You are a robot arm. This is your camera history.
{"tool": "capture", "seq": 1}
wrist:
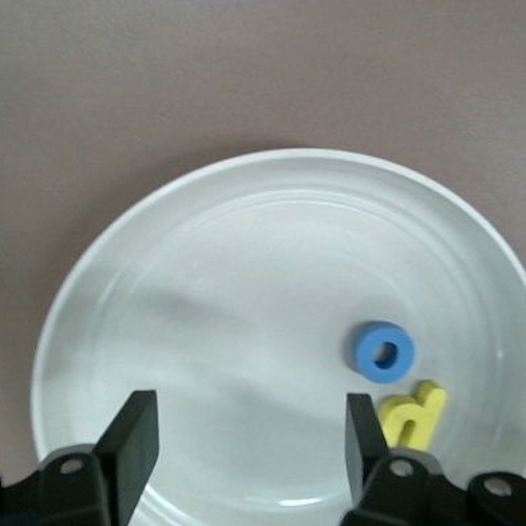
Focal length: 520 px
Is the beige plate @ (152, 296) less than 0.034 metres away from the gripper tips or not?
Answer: No.
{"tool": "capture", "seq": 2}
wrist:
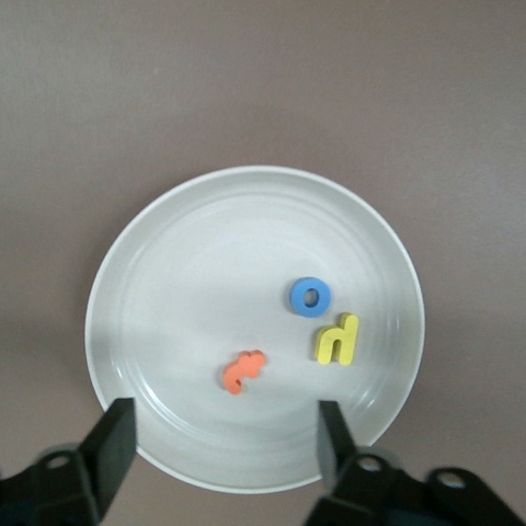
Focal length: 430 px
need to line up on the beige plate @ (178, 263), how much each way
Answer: 0.035 metres left; 0.050 metres up.
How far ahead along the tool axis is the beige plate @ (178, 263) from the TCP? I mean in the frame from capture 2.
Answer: 0.097 metres.
